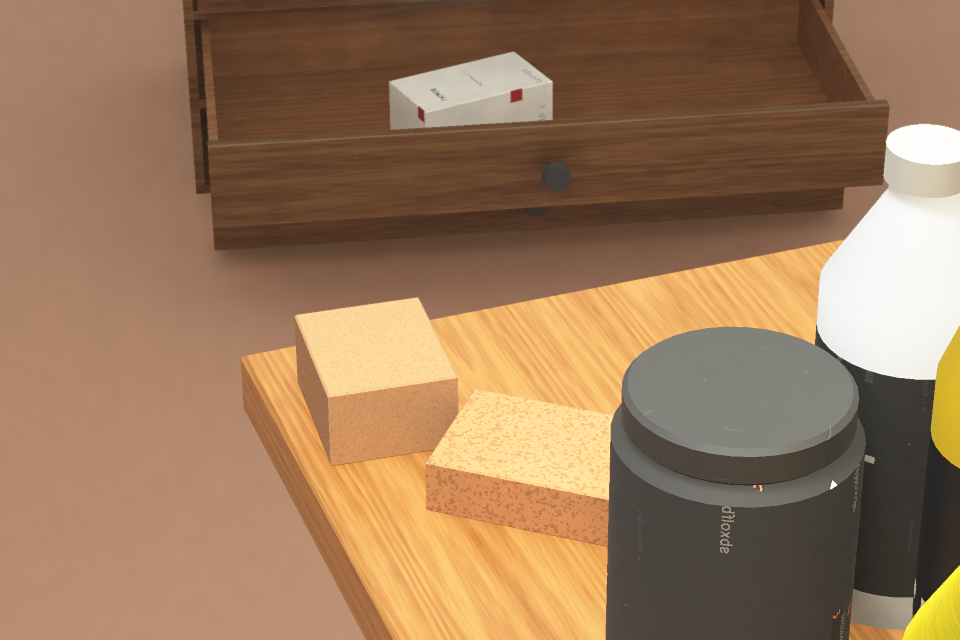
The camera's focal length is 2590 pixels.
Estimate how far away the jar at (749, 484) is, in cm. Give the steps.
Real size ≈ 8.7 cm
Edges: (609, 481), (861, 488)
Size in pixels = √((861 - 609)² + (488 - 481)²) = 252 px
Depth = focal length × real size / size in pixels = 2590 × 8.7 / 252 = 89.4 cm
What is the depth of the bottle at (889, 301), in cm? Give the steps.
Real size ≈ 19.0 cm
Edges: (864, 624), (903, 127)
Size in pixels = √((903 - 864)² + (624 - 127)²) = 499 px
Depth = focal length × real size / size in pixels = 2590 × 19.0 / 499 = 98.6 cm
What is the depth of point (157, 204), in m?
2.646
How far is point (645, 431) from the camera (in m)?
0.877
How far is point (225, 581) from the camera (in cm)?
210.3
